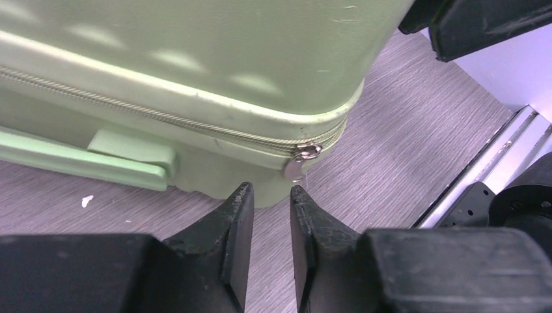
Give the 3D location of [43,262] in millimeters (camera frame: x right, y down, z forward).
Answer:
(-26, 12, 32)

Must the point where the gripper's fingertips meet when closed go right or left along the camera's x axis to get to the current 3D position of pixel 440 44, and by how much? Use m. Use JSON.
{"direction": "right", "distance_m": 0.051}

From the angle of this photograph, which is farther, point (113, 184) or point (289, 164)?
point (113, 184)

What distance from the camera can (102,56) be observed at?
107mm

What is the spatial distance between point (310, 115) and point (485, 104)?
0.411 metres

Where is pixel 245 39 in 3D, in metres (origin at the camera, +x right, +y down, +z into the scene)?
(-0.010, -0.039, 0.093)

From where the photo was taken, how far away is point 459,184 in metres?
0.320

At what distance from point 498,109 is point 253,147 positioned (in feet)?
1.421

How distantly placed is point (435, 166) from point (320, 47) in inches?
11.59

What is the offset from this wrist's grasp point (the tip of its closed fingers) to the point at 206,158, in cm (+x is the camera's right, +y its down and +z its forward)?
(-3.8, -1.8, 1.4)

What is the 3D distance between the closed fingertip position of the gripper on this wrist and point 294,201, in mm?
32

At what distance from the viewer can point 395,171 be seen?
0.309 m

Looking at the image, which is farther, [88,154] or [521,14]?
[88,154]

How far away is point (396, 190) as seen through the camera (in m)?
0.297

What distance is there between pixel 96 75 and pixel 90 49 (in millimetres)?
10

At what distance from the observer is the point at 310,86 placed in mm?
104

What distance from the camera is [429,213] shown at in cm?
29.4

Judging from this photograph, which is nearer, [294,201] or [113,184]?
[294,201]

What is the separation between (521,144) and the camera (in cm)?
37.9

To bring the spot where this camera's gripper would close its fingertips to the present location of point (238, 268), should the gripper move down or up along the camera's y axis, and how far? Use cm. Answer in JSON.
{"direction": "down", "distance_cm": 2.0}

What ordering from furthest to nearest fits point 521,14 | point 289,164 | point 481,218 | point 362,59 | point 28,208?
point 481,218 → point 28,208 → point 289,164 → point 362,59 → point 521,14

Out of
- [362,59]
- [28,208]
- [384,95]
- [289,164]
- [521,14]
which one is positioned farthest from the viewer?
[384,95]

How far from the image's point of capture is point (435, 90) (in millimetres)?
391

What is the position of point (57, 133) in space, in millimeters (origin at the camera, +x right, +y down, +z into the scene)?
(-130, -15, 165)

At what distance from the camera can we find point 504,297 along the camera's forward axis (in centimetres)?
2.9

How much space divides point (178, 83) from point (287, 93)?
4.3 cm

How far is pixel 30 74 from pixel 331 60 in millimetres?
125
